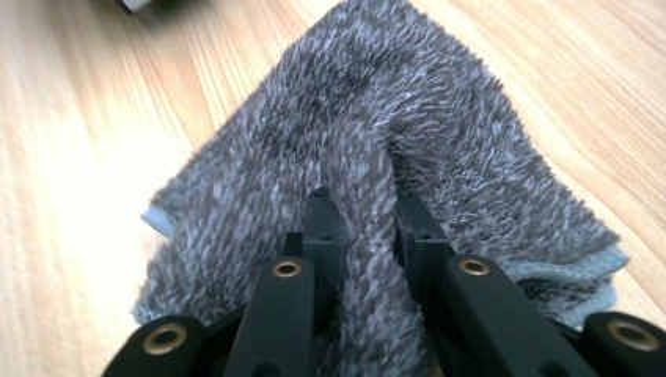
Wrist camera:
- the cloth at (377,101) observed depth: 9 centimetres
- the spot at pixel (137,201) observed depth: 12 centimetres
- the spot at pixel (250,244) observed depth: 8 centimetres
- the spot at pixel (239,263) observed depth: 8 centimetres
